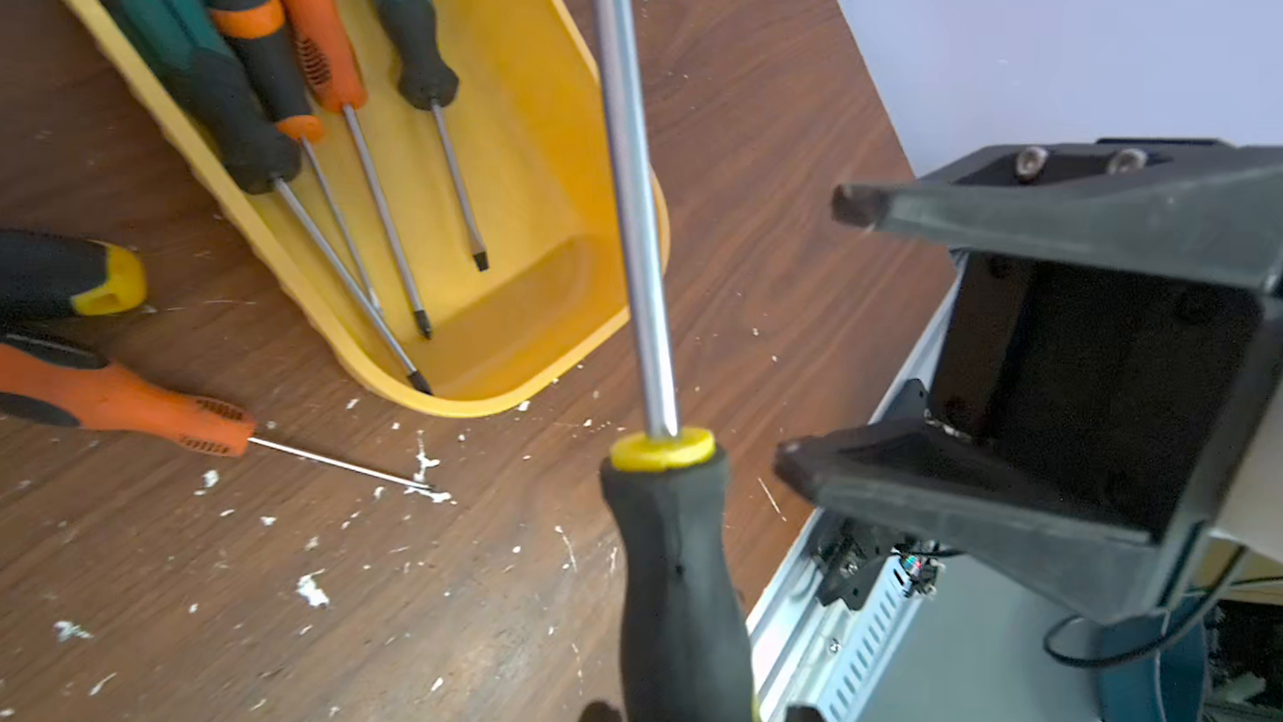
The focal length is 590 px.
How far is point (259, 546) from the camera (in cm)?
23.4
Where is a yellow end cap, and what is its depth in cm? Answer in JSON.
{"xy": [636, 455], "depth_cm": 7.8}
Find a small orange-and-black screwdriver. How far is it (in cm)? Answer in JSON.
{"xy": [45, 378], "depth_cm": 18.8}
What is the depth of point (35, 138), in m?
0.208
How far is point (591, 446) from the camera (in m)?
0.331
